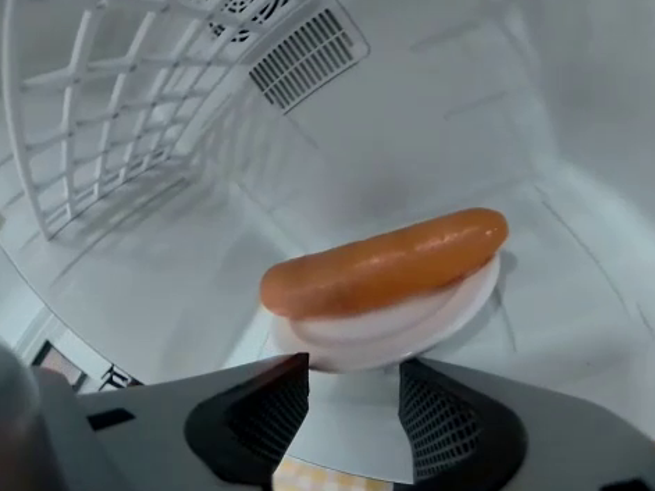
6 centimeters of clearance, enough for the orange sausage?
Yes
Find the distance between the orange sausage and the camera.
11.4 centimeters
